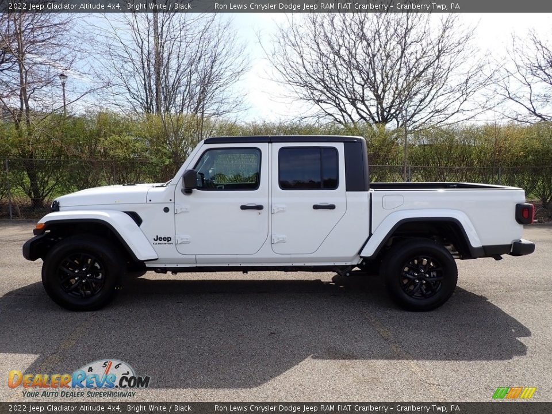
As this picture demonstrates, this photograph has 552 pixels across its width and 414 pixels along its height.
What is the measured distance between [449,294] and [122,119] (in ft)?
38.1

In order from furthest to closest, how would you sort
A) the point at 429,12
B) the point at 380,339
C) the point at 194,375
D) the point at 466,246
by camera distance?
the point at 429,12 → the point at 466,246 → the point at 380,339 → the point at 194,375

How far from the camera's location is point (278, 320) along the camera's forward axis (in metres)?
4.25

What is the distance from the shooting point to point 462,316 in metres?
4.35

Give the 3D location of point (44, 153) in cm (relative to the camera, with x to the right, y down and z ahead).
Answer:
(-698, -160, 1172)

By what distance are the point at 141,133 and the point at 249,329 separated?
995cm

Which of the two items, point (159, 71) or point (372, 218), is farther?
point (159, 71)

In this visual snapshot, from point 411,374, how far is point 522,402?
30.1 inches

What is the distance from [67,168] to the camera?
11.4m

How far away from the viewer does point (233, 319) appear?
4258 mm

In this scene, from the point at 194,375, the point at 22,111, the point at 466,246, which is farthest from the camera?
the point at 22,111

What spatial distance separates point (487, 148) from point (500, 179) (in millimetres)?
1174

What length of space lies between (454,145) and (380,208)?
966cm

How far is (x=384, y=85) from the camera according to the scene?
18062 millimetres

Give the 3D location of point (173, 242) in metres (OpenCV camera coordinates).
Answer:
(-1.16, 0.41, 4.43)

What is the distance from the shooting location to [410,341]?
3.75m

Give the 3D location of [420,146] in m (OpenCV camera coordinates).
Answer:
(4.83, -2.03, 12.98)

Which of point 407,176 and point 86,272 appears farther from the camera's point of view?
point 407,176

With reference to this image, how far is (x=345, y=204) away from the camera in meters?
4.44

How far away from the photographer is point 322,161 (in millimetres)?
4578

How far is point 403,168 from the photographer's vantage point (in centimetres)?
1200

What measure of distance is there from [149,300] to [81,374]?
1.74 metres
